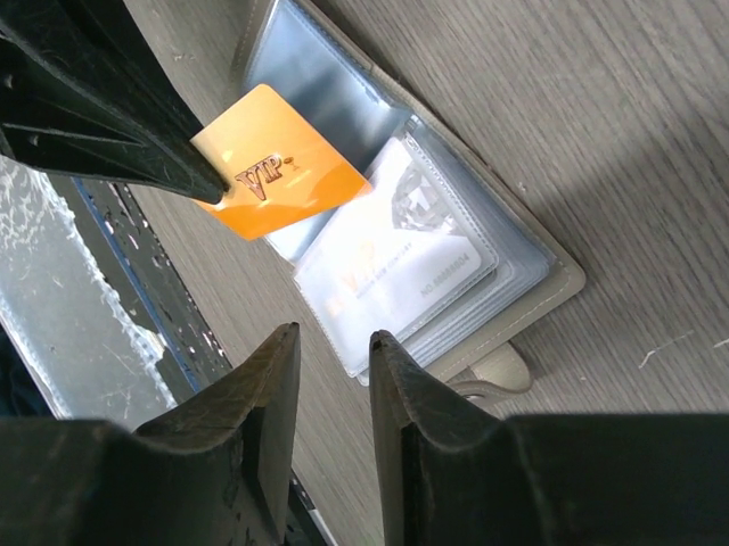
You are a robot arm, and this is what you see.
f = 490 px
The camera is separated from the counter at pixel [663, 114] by 5.2 inches.
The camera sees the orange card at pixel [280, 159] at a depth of 7.2 inches.
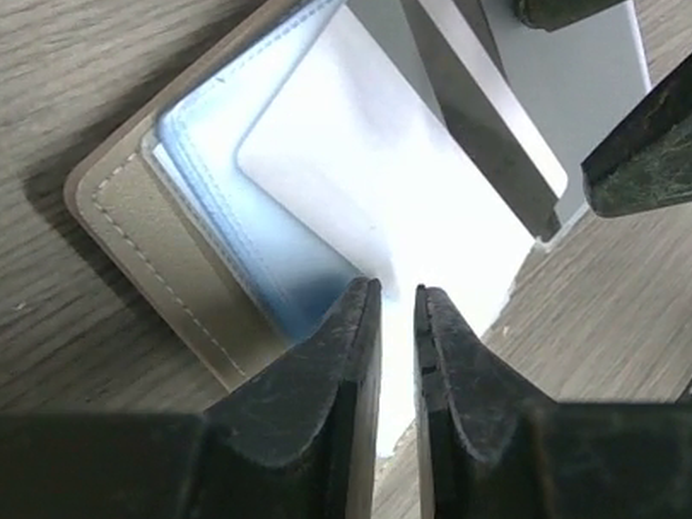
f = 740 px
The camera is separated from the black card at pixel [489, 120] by 6.3 inches.
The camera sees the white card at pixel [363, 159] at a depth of 5.6 inches.
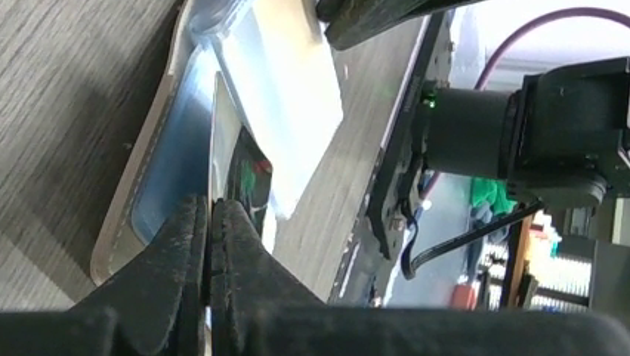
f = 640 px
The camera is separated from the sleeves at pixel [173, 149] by 6.4 inches.
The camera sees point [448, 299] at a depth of 32.6 inches.
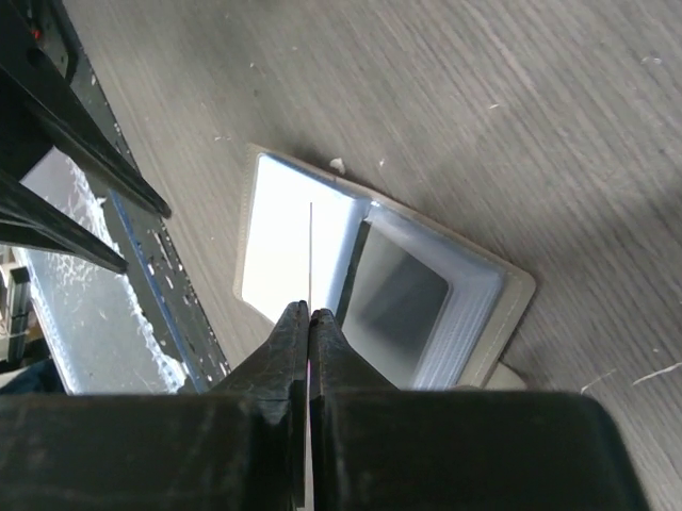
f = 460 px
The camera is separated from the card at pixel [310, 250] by 9.3 inches.
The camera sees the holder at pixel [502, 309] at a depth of 7.3 inches.
